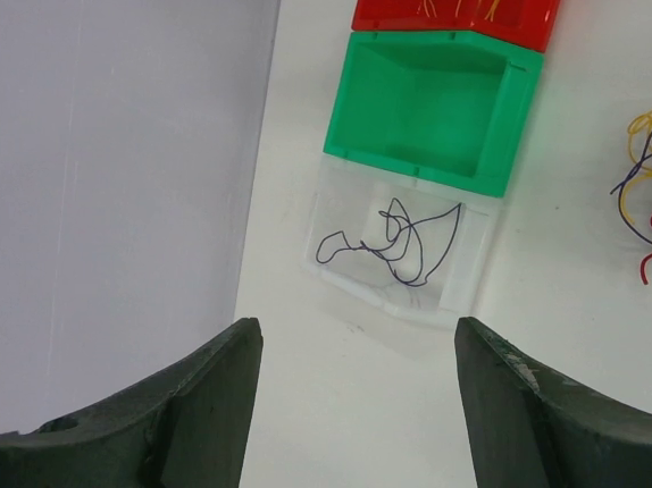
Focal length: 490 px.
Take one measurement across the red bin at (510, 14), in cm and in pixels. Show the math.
Actual size ~ 18.2 cm
Opposite edges: (353, 20), (553, 20)
Size in the image = 553 - 353 = 200 px
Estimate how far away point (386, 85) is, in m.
0.508
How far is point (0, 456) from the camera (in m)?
0.042
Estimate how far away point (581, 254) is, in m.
0.398
